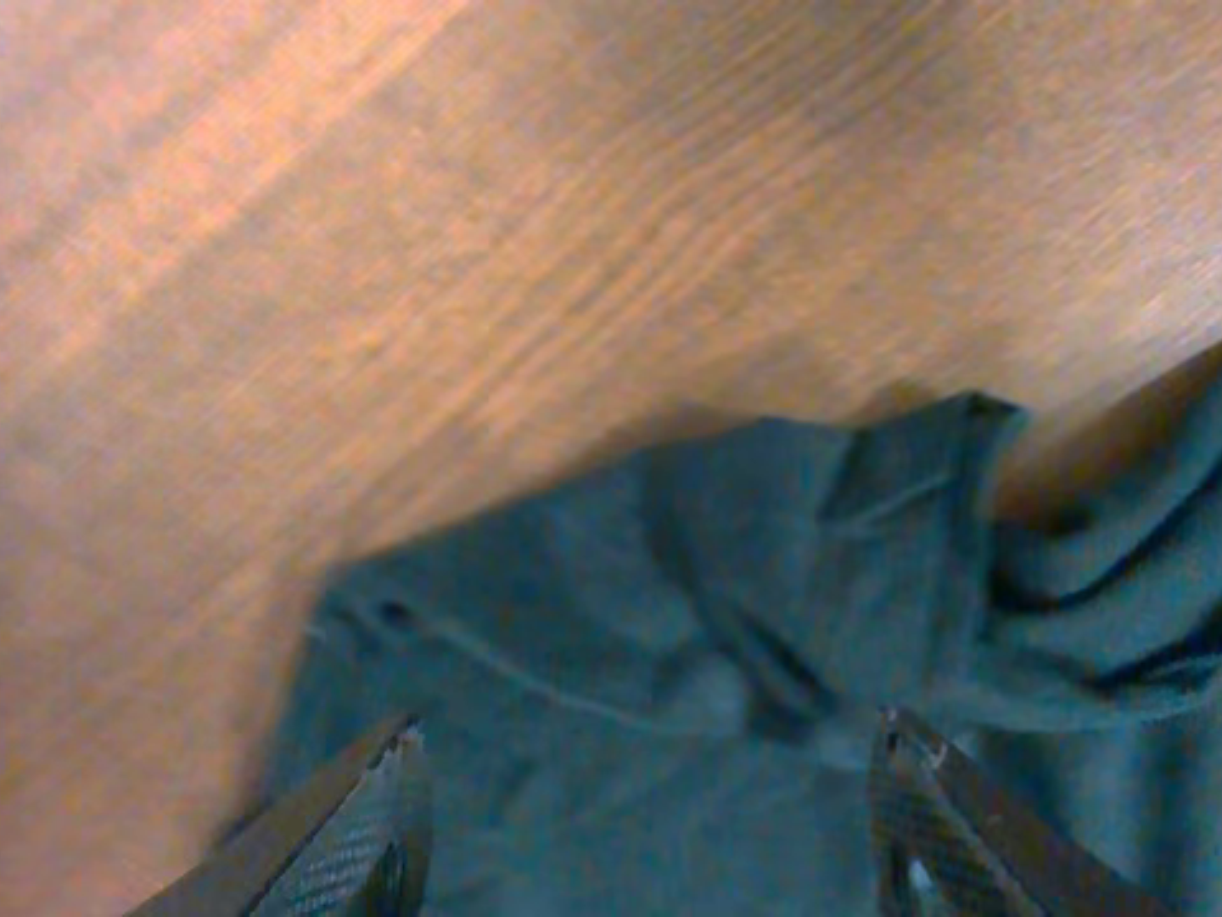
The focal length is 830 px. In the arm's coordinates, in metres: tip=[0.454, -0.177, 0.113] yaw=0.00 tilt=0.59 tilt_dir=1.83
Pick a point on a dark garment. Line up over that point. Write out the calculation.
Dark garment: at (647, 638)
Going straight down, the gripper lands at: (724, 649)
Error right in the image ≈ -0.020 m
Error up in the image ≈ 0.001 m
Image right, in the arm's axes = (cos(yaw), sin(yaw)) = (cos(0.00), sin(0.00)) = (1.000, 0.000)
Image up, in the arm's axes = (-sin(yaw), cos(yaw)) = (0.000, 1.000)
Move = error right × image right + error up × image up = -0.020 × (1.000, 0.000) + 0.001 × (0.000, 1.000) = (-0.020, 0.001) m
Goal = tip + move = (0.454, -0.177) + (-0.020, 0.001) = (0.434, -0.176) m
Length of the move = √((-0.020)² + 0.001²) = 0.02002 m
Lined up already (within 0.02 m)? 0.02002 ≥ 0.02, so no
